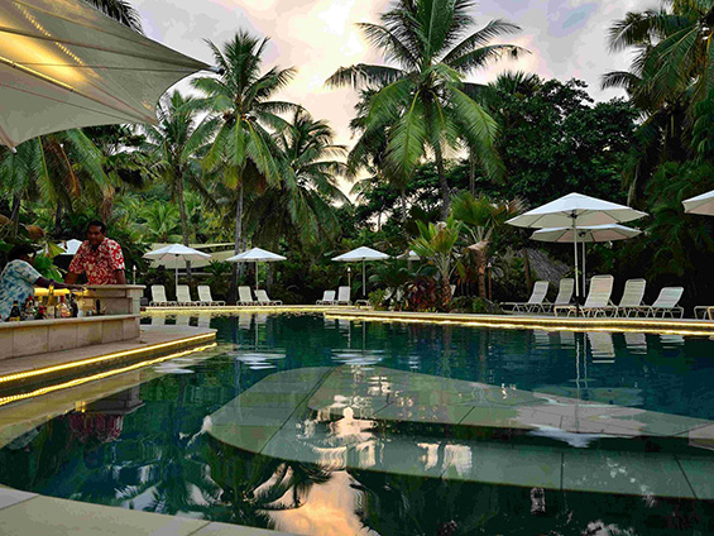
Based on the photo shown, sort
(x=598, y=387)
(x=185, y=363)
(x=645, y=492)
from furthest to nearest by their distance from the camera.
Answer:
(x=185, y=363) → (x=598, y=387) → (x=645, y=492)

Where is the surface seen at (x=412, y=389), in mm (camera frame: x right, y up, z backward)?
(541, -1185, -6079)

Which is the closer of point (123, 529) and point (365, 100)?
point (123, 529)

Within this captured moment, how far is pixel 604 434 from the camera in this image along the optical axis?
423 cm

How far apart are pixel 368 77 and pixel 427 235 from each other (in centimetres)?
899

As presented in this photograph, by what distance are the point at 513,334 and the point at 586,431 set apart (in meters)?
7.78

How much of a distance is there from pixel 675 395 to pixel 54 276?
10838mm

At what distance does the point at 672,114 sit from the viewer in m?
23.9

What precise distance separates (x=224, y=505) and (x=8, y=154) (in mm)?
17557

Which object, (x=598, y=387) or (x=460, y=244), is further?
(x=460, y=244)

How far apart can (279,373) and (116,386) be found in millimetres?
1809

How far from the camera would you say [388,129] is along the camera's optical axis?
83.0ft

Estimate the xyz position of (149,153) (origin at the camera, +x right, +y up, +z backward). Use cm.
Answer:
(-1030, 569, -3115)

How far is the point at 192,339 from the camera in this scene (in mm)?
10327

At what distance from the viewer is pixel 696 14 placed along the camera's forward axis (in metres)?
21.3

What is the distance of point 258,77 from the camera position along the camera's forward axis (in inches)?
1131

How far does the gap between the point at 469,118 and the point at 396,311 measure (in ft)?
25.5

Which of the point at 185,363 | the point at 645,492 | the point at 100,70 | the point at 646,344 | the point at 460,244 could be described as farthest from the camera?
the point at 460,244

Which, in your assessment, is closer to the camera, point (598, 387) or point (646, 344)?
point (598, 387)

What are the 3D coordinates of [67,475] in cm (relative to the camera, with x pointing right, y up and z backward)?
(-157, -113, -340)

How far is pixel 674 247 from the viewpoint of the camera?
1622 centimetres

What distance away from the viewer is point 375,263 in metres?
28.7

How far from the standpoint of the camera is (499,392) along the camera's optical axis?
19.2ft
